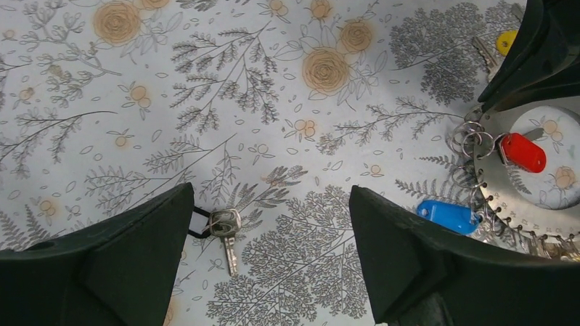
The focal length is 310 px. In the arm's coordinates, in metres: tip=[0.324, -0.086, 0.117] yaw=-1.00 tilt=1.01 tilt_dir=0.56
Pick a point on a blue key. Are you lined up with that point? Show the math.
Blue key: at (450, 215)
Spot straight below the gripper: (268, 195)
Offset right in the picture ≈ 0.148 m
Offset up in the picture ≈ -0.016 m
Picture right, in the arm's axes = (cos(yaw), sin(yaw)) = (cos(-1.00), sin(-1.00)) = (0.540, -0.841)
Picture up, in the arm's axes = (-sin(yaw), cos(yaw)) = (0.841, 0.540)
Move = offset right · picture right + offset up · picture up = 0.148 · (0.540, -0.841) + (-0.016) · (0.841, 0.540) = (0.066, -0.133) m
Target = tip + move = (0.324, -0.086) + (0.066, -0.133) = (0.390, -0.219) m
Length of the move = √(0.066² + (-0.133)²) = 0.148 m
Lined up (within 0.02 m)? 0.148 ≥ 0.02, so no
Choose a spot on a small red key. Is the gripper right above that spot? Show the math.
Small red key: at (521, 151)
Spot straight below the gripper: (268, 195)
Offset right in the picture ≈ 0.207 m
Offset up in the picture ≈ 0.036 m
Picture right, in the arm's axes = (cos(yaw), sin(yaw)) = (cos(-1.00), sin(-1.00)) = (0.540, -0.841)
Picture up, in the arm's axes = (-sin(yaw), cos(yaw)) = (0.841, 0.540)
Move = offset right · picture right + offset up · picture up = 0.207 · (0.540, -0.841) + 0.036 · (0.841, 0.540) = (0.142, -0.155) m
Target = tip + move = (0.324, -0.086) + (0.142, -0.155) = (0.466, -0.241) m
Length of the move = √(0.142² + (-0.155)²) = 0.210 m
Lined up (within 0.02 m)? 0.210 ≥ 0.02, so no
